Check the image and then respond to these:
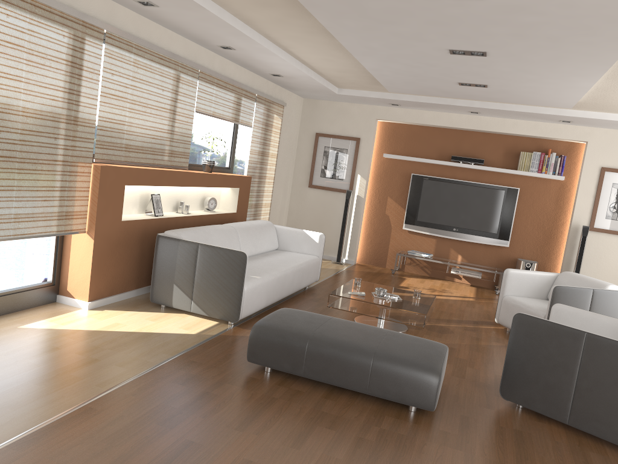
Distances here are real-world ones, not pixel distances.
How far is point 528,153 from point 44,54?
20.9 ft

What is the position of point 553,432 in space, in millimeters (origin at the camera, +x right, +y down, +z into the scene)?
(1533, 1257, 3354)

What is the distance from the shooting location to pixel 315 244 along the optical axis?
6514 millimetres

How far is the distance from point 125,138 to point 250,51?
1.67m

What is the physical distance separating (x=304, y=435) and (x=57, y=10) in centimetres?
329

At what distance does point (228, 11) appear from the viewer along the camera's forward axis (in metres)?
4.40

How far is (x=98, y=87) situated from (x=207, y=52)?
1.76m

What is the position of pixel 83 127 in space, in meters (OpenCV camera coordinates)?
(-1.76, -0.81, 4.19)

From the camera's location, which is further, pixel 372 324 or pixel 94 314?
pixel 372 324

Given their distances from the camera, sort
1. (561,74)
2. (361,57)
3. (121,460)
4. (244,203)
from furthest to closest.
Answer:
(244,203), (361,57), (561,74), (121,460)

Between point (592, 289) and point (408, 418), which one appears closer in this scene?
point (408, 418)

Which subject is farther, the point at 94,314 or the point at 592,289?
the point at 592,289

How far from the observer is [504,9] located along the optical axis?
3208 mm

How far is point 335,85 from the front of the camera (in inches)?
292

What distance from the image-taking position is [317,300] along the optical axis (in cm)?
587

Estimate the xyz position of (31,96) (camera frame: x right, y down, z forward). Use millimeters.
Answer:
(-1909, -931, 3677)

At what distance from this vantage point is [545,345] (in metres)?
3.47

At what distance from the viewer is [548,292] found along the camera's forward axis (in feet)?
19.2

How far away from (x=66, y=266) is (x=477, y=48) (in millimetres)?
3774

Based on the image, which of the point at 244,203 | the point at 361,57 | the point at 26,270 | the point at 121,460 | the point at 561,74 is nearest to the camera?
the point at 121,460

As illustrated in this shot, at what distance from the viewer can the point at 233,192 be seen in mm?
6806

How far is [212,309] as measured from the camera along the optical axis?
179 inches

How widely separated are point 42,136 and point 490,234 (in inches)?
247
